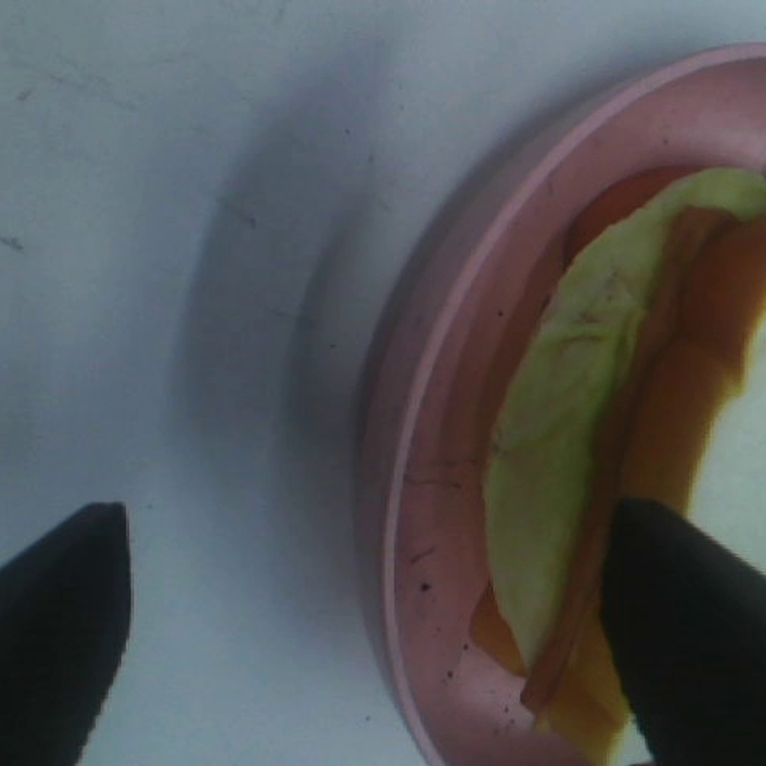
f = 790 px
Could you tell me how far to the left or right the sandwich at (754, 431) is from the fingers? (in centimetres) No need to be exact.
Roughly 8 centimetres to the right for the sandwich at (754, 431).

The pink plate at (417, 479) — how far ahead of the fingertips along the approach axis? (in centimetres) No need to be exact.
Approximately 7 centimetres.

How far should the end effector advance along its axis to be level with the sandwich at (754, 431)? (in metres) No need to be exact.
That'd be 0.05 metres.

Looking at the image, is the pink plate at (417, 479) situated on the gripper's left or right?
I'd say right.

